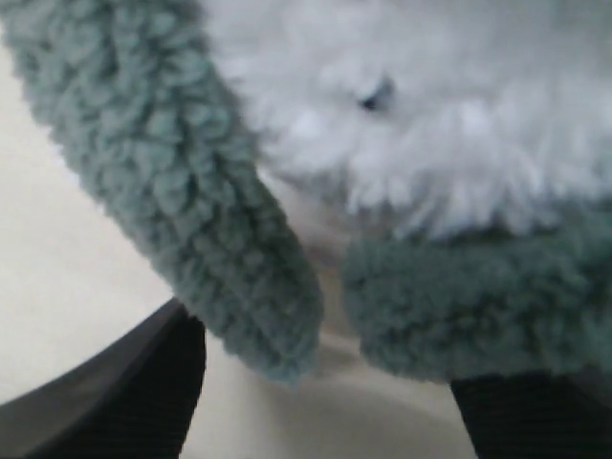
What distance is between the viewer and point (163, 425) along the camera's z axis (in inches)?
3.52

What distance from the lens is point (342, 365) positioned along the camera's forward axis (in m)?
0.141

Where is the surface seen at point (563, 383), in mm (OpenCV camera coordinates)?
(38, 25, 70)

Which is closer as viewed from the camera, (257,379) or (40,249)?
(257,379)

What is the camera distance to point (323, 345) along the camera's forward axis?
0.469ft

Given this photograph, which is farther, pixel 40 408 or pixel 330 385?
pixel 330 385

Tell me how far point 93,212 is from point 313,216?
8.1 centimetres

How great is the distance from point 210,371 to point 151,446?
6.9cm

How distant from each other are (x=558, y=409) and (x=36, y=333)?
6.54 inches

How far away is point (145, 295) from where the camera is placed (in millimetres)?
160

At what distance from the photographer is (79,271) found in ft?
0.551

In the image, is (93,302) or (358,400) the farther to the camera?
(93,302)

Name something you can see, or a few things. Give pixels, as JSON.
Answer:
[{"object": "white fur", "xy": [431, 115]}]

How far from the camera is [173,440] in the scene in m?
0.095

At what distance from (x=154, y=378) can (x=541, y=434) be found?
0.211ft

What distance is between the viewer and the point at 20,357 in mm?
168

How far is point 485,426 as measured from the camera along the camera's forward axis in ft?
0.312

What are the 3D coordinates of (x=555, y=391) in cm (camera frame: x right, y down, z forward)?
(3.6, 2.6, 6.8)
